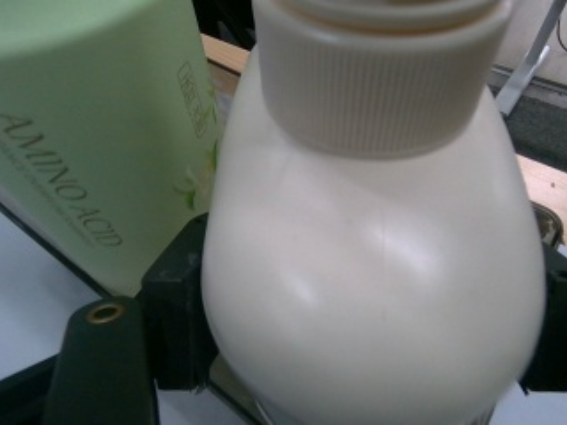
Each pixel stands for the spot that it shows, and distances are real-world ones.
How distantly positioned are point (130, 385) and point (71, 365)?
0.42 inches

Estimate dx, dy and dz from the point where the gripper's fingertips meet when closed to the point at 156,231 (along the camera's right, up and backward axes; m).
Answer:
(-0.062, 0.000, -0.028)

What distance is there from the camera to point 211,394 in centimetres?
21.2

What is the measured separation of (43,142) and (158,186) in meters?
0.034

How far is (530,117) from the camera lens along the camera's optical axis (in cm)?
121.0

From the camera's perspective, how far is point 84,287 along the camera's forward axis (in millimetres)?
259

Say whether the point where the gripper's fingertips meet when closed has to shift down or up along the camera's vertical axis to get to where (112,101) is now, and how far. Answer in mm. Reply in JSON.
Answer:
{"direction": "up", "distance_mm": 34}

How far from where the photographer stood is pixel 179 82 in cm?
11.2

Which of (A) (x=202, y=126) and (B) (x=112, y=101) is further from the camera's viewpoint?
(A) (x=202, y=126)

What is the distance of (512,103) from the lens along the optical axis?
1.214 metres

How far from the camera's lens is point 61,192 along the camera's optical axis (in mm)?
115

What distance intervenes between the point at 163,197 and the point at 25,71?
0.174 ft

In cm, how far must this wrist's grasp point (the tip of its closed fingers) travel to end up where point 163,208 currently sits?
6.2

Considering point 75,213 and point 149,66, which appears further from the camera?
point 75,213

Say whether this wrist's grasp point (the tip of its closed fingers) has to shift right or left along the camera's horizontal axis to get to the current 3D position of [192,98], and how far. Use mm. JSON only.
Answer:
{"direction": "left", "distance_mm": 45}

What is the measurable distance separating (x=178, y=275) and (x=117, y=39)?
0.058 metres

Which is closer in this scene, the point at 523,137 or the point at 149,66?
the point at 149,66

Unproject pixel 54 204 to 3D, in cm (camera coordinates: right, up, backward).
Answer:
(-6.8, 0.2, -11.9)

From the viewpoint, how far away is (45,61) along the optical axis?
0.086 metres

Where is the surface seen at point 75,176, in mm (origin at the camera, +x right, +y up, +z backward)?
(-57, 10, -111)

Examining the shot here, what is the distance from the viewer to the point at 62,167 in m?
0.107

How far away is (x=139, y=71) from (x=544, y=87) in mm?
1585

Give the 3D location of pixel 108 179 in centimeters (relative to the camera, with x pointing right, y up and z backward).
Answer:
(-5.0, 0.9, -11.5)

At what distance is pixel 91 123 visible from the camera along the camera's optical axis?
0.326 ft

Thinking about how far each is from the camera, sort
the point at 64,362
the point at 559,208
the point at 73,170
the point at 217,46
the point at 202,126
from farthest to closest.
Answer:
the point at 217,46 → the point at 559,208 → the point at 202,126 → the point at 73,170 → the point at 64,362

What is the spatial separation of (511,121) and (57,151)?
1.398 meters

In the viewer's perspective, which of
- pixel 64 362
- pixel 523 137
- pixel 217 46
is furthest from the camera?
pixel 523 137
